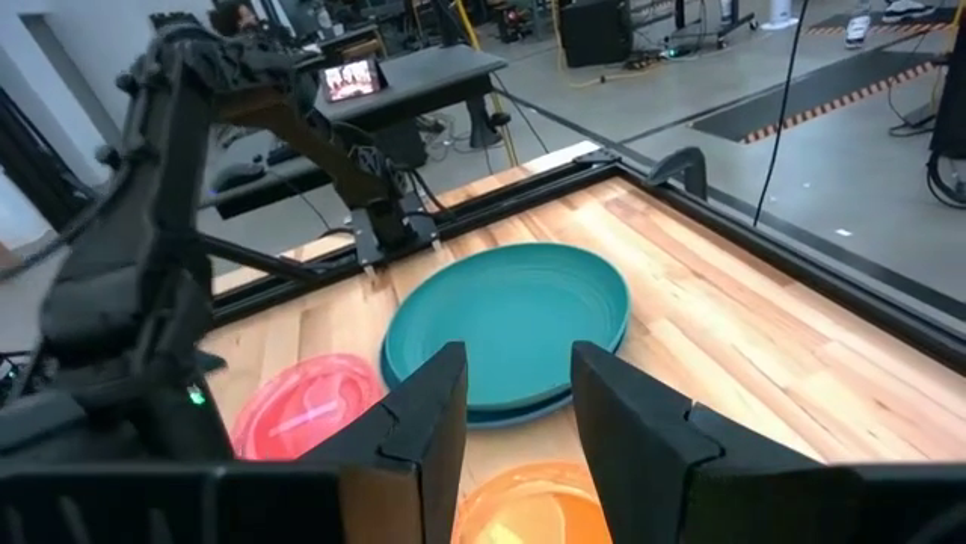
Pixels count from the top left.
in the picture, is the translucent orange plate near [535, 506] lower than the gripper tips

Yes.

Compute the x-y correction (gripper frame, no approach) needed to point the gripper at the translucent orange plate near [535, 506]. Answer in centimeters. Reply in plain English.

In the tool frame, pointing the fingers straight at the translucent orange plate near [535, 506] calls for a shift of 3.0cm right and 23.0cm down.

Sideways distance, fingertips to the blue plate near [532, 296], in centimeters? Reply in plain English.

To line the gripper up with the blue plate near [532, 296], it needs to move 4.8cm right.

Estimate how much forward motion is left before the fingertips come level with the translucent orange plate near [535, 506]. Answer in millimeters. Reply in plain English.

To be level with the translucent orange plate near [535, 506], the gripper must still advance 178mm.

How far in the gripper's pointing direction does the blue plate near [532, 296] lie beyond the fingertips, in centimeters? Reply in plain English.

Ignoring sideways offset, the blue plate near [532, 296] is ahead of the fingertips along the approach axis by 41.4cm.

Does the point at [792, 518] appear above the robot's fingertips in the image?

No.

